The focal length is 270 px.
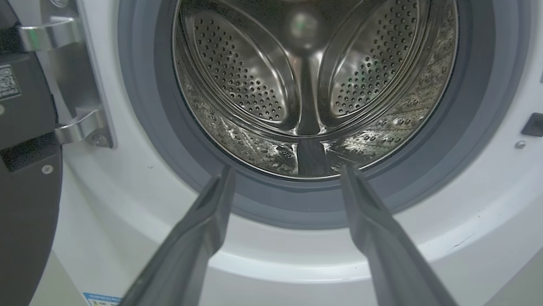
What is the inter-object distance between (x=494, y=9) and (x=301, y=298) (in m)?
0.39

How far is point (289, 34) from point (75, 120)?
17.39 inches

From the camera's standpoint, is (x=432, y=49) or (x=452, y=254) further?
(x=432, y=49)

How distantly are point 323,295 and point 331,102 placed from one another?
431 mm

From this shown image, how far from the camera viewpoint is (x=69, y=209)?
308 mm

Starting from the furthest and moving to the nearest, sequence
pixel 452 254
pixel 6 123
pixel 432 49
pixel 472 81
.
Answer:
1. pixel 432 49
2. pixel 452 254
3. pixel 472 81
4. pixel 6 123

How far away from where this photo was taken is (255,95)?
660mm

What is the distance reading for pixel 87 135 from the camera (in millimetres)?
270

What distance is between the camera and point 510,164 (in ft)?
0.84

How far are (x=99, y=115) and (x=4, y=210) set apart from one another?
10.2cm

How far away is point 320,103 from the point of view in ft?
2.13

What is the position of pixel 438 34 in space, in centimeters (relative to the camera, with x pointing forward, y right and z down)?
(52.2, 33.8, -24.1)

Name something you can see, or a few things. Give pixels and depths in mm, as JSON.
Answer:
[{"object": "metal hinge", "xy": [69, 71], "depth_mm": 238}, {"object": "drum", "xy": [315, 71], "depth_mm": 608}]

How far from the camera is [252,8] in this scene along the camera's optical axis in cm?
54.2

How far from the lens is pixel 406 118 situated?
0.54 meters

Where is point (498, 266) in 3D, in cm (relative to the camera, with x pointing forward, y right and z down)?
(31.6, 29.0, 14.5)

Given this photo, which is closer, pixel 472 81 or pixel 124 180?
pixel 472 81

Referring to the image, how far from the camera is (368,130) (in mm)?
625
